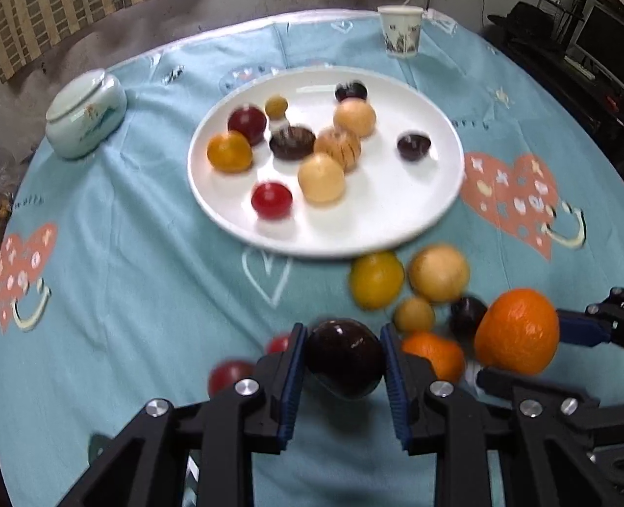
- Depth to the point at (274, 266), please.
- 23.0 centimeters.
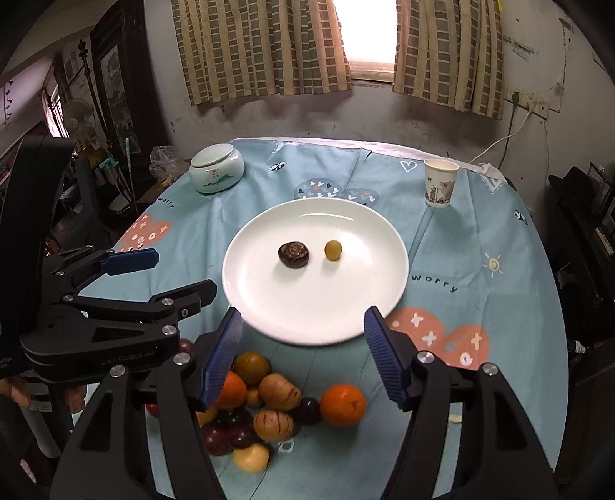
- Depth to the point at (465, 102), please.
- 57.1 centimeters.
